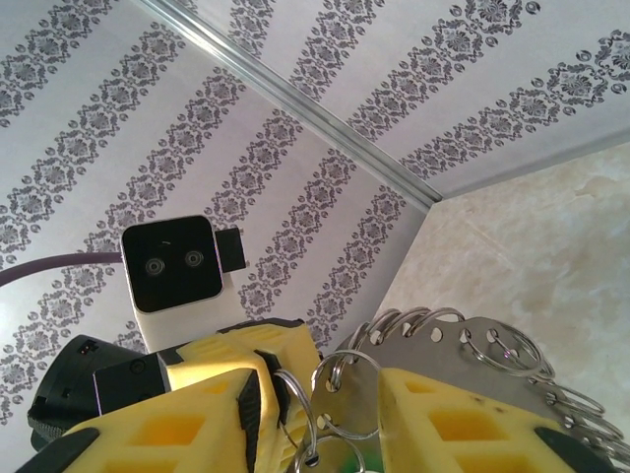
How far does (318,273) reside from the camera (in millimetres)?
764

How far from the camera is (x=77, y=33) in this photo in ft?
2.214

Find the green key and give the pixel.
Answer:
[371, 456]

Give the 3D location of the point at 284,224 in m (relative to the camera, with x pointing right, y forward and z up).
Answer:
(-0.059, 0.755, 0.032)

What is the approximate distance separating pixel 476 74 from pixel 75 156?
0.648m

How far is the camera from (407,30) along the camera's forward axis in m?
0.503

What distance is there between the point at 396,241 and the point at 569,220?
0.396 metres

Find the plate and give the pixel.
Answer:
[463, 367]

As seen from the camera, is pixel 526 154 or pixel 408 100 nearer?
pixel 526 154

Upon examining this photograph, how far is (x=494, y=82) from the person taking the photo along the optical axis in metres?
0.499

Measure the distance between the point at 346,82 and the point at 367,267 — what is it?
0.356 m

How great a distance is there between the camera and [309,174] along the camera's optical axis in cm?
77.8

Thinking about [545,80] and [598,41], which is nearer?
[598,41]

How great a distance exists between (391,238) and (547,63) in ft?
1.438

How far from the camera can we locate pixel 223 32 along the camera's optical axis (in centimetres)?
71.7

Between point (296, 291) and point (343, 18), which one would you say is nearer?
point (343, 18)

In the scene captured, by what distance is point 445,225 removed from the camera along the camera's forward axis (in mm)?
690

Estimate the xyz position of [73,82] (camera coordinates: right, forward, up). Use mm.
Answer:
(-422, 667, 276)

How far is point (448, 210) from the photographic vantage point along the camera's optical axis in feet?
2.334
